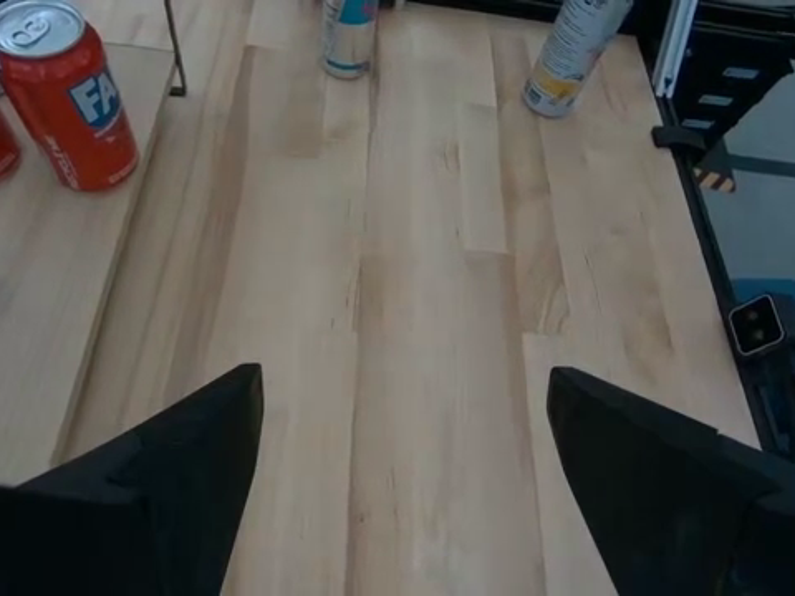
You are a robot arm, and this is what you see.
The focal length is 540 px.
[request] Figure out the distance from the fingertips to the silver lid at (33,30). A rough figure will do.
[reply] About 14 inches
